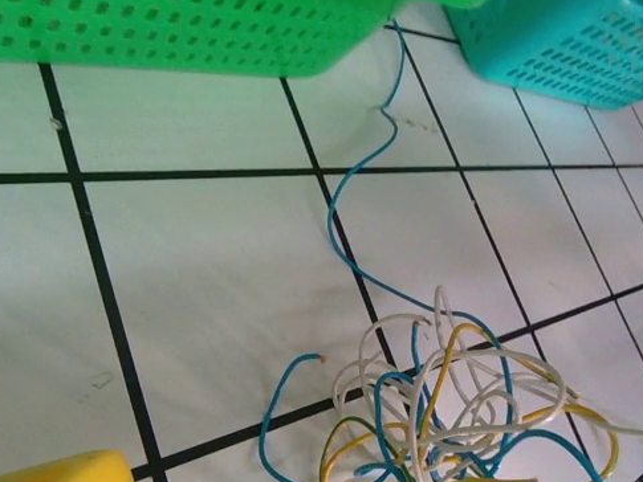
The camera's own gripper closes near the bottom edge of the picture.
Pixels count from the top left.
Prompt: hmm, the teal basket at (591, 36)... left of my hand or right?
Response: From what I can see, right.

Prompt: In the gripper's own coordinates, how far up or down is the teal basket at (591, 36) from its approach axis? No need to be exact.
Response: It's 7 cm up.

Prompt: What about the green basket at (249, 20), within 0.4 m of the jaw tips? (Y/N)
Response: Y

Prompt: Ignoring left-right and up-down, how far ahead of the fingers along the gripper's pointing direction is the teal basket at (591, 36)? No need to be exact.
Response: 28 cm or so.

